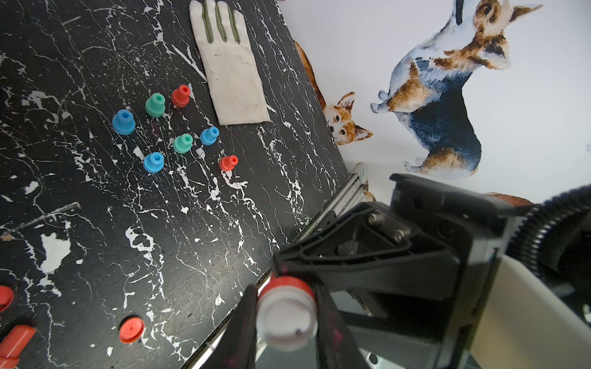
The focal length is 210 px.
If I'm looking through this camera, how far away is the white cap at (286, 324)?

approximately 81 mm

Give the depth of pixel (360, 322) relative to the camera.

approximately 98 mm

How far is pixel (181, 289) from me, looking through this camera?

approximately 314 mm

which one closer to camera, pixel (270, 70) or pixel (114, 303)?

pixel (114, 303)

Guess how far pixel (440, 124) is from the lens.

approximately 514 mm

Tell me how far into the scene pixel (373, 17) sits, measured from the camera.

approximately 513 mm

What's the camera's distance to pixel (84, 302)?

approximately 246 mm

